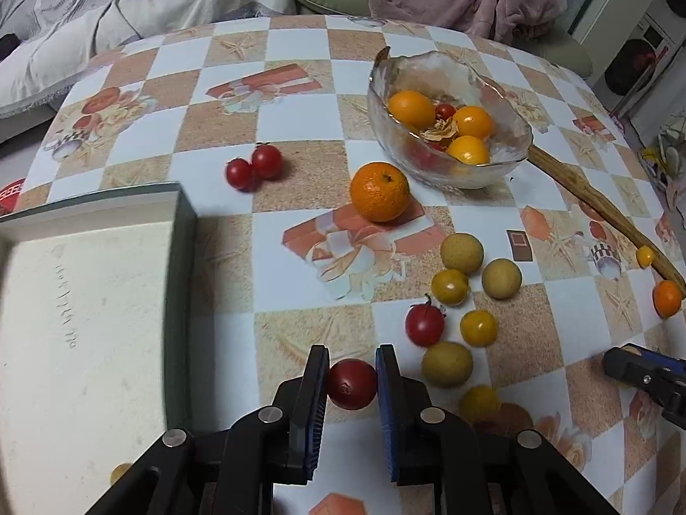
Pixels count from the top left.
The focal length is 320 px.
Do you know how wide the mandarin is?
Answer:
3.6 cm
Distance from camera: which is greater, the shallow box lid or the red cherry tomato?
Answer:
the shallow box lid
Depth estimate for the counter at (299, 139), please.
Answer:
21.9 cm
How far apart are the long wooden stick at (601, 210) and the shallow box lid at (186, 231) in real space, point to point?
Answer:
35.3 cm
